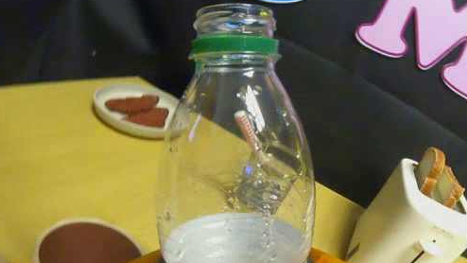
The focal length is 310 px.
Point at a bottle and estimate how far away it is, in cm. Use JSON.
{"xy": [237, 184], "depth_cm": 9.4}
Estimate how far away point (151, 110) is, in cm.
64.7
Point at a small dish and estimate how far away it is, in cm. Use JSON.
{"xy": [112, 92], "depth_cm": 66.1}
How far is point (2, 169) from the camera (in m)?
0.331
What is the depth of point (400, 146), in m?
0.612
